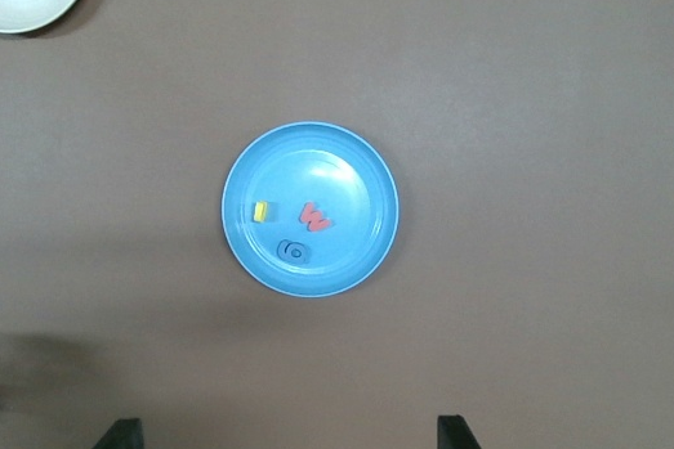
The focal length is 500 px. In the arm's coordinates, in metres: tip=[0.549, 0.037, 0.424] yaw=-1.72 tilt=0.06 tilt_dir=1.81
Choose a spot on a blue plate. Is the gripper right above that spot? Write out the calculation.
Blue plate: at (355, 176)
Where the gripper would land: (330, 244)
Gap right in the picture ≈ 0.028 m
Gap up in the picture ≈ 0.077 m
Picture right, in the arm's axes = (cos(yaw), sin(yaw)) = (cos(-1.72), sin(-1.72)) = (-0.149, -0.989)
Picture up, in the arm's axes = (-sin(yaw), cos(yaw)) = (0.989, -0.149)
Move = gap right × picture right + gap up × picture up = 0.028 × (-0.149, -0.989) + 0.077 × (0.989, -0.149) = (0.072, -0.039) m
Target = tip + move = (0.549, 0.037) + (0.072, -0.039) = (0.621, -0.002) m
Distance to move = √(0.072² + (-0.039)²) = 0.082 m
Lined up (within 0.02 m)? 0.082 ≥ 0.02, so no
